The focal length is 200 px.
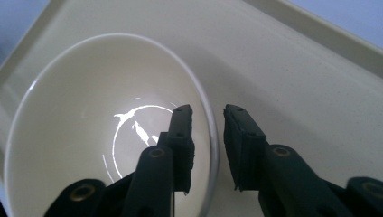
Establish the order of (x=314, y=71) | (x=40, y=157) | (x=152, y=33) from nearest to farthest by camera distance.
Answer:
1. (x=40, y=157)
2. (x=314, y=71)
3. (x=152, y=33)

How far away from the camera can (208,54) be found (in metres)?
0.153

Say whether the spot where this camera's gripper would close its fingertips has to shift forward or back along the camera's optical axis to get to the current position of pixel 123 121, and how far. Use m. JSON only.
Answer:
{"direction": "forward", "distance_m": 0.026}

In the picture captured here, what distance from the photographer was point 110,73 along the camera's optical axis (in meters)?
0.106

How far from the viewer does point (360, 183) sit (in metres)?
0.054

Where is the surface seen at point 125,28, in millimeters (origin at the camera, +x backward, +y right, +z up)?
(-183, -62, 75)

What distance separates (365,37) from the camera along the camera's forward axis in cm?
12.5

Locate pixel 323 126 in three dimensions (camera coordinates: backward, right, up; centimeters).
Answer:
(-12.2, 8.3, -1.1)

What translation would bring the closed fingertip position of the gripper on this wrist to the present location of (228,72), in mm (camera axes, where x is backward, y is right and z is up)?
(-34, 19, 33)

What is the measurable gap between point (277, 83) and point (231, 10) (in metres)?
0.068

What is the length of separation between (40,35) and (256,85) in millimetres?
232

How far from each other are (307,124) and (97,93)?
5.18 inches

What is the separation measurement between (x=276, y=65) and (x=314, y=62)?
2.3cm

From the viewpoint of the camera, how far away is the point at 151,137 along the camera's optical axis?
13.8cm

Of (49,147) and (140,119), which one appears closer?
(49,147)

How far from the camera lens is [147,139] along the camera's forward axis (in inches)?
5.49

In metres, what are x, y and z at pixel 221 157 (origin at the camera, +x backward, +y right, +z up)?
(-0.132, 0.020, -0.033)

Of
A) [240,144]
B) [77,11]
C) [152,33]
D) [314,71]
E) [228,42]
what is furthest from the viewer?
[77,11]

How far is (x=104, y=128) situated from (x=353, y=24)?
180 mm

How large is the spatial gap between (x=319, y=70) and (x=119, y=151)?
148mm

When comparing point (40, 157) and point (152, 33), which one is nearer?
point (40, 157)

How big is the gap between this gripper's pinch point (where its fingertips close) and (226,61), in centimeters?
5.7

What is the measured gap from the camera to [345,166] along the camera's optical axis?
11.6 centimetres

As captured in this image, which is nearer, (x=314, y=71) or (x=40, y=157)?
(x=40, y=157)

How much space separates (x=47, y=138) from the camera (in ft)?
0.350

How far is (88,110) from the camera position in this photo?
0.121m

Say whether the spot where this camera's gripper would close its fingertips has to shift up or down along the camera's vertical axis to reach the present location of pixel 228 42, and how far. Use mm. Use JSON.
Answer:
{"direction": "up", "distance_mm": 56}
